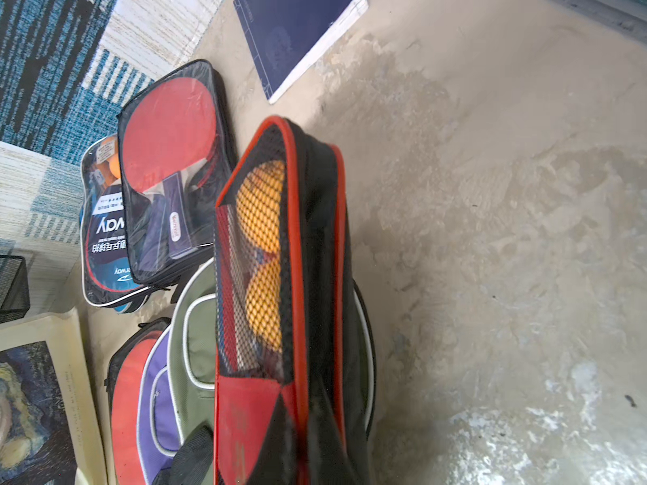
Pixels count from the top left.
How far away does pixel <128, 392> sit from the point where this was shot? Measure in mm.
336 mm
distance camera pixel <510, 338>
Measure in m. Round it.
0.18 m
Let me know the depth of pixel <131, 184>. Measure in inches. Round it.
13 in
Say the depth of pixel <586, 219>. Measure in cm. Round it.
17 cm
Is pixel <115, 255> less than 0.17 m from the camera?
no
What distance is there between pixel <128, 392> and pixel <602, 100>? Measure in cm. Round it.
52 cm
